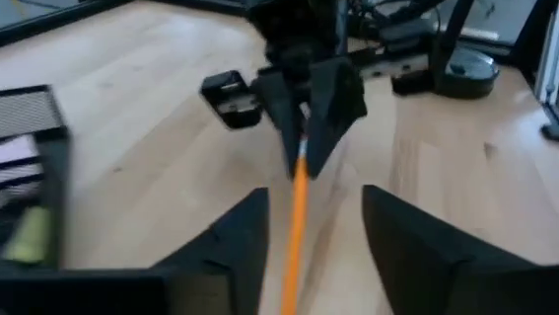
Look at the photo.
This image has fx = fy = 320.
The in-plane displacement between the gripper axis and the orange pencil at (299, 197) amounts to 0.2 centimetres left and 3.6 centimetres down.
Measured along the approach axis, the fingertips are short of the orange pencil at (299, 197) by 6.2 centimetres.
